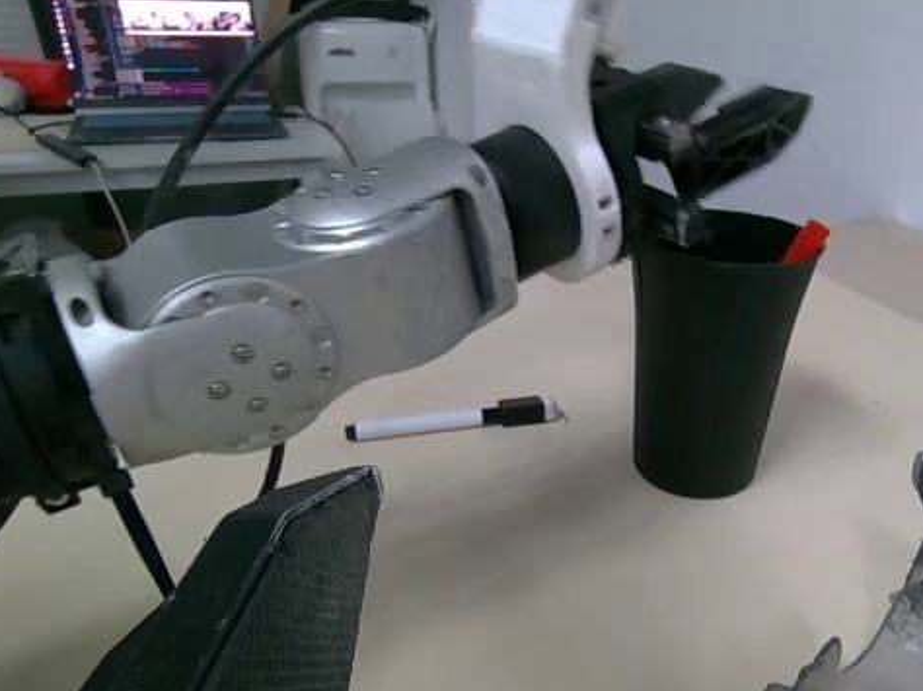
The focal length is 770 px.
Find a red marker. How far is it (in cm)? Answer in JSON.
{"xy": [805, 240], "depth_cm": 30.4}
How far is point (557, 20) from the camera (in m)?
0.214
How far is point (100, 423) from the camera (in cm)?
19.4
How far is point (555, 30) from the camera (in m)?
0.215
